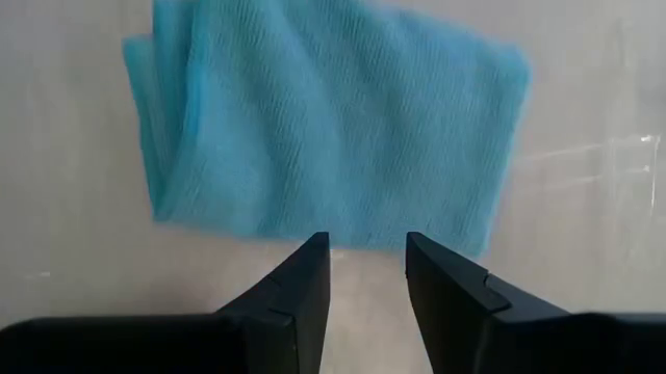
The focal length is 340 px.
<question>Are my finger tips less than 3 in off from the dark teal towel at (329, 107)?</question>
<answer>Yes</answer>
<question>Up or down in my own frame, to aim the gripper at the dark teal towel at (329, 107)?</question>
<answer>Up</answer>
